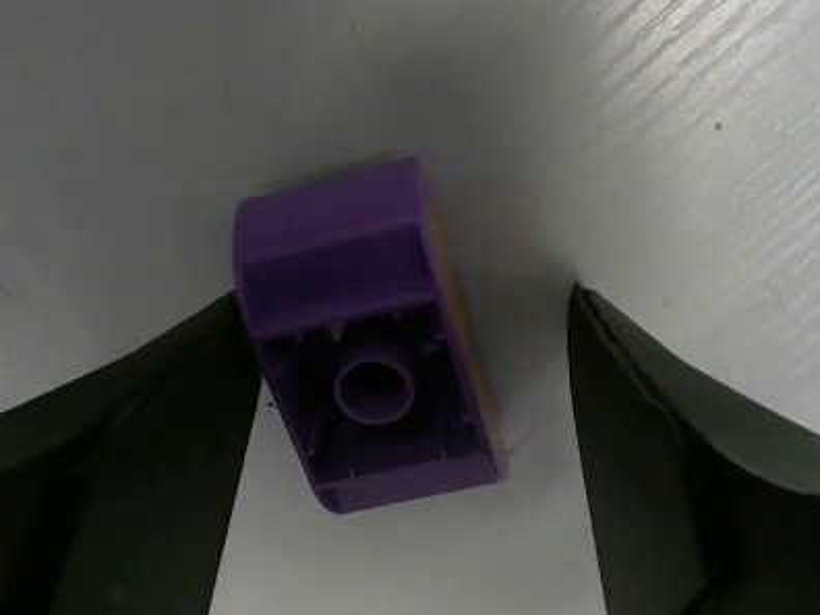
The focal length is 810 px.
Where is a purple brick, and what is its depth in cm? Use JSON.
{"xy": [348, 290], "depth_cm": 12.3}
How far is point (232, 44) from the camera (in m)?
0.132
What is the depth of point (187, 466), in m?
0.101
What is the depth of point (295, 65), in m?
0.133
